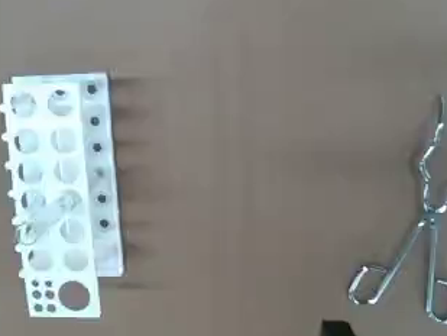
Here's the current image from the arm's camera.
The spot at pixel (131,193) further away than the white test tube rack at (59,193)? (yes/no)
Yes.
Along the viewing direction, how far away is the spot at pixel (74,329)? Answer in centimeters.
64.0 cm.
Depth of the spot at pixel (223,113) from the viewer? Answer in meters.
0.565 m.
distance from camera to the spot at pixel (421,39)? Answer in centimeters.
53.5 cm.
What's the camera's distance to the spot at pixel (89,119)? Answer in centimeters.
56.8 cm.
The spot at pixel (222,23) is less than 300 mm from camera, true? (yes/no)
No.
